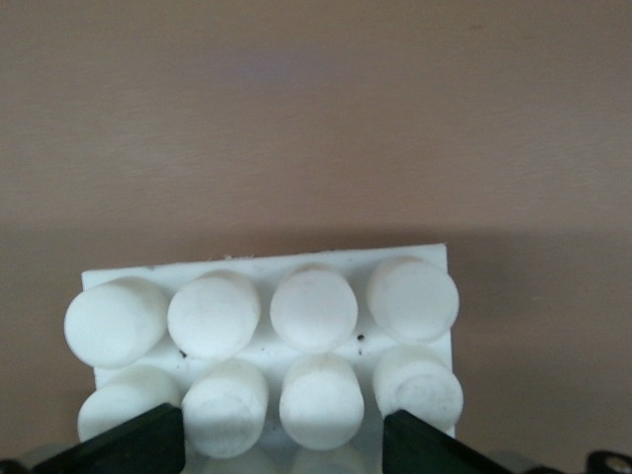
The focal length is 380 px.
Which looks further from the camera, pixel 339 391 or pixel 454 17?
pixel 454 17

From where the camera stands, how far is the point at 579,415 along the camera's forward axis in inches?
5.83

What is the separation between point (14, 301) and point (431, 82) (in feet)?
0.571

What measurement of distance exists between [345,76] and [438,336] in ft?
0.313

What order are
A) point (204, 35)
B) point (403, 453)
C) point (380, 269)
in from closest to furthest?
point (403, 453) → point (380, 269) → point (204, 35)

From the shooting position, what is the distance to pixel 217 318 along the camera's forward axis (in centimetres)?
10.2

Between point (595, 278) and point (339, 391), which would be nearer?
point (339, 391)

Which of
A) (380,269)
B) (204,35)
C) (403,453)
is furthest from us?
(204,35)

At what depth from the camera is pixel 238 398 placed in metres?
0.101

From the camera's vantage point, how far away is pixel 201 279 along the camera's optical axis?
0.104 metres

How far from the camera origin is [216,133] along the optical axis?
0.455 feet

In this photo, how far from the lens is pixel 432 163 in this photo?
14.1 cm

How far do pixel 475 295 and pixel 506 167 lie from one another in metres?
0.049

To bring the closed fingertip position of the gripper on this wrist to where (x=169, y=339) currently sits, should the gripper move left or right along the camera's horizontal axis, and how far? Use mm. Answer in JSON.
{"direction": "left", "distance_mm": 33}

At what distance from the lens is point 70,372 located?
0.468 feet

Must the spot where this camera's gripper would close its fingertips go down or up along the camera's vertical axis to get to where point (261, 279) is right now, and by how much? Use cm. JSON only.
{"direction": "up", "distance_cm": 4.7}

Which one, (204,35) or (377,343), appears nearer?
(377,343)

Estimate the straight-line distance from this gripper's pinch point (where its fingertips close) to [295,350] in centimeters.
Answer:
5.6

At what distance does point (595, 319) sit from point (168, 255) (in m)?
0.165

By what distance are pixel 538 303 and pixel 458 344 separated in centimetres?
3.4

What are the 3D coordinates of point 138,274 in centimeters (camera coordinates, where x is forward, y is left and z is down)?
(11.4, 5.4, 1.1)

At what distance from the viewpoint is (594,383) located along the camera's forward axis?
147mm

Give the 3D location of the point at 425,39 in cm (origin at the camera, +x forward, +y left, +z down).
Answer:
(13.8, -3.9, -7.2)

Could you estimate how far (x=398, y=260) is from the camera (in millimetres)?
109

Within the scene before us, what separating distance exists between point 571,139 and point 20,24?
20.4 centimetres

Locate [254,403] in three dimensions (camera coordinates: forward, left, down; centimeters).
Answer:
(10.2, 1.7, 4.4)

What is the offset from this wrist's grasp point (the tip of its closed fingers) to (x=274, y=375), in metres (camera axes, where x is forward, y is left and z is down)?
(-0.049, 0.003, -0.018)
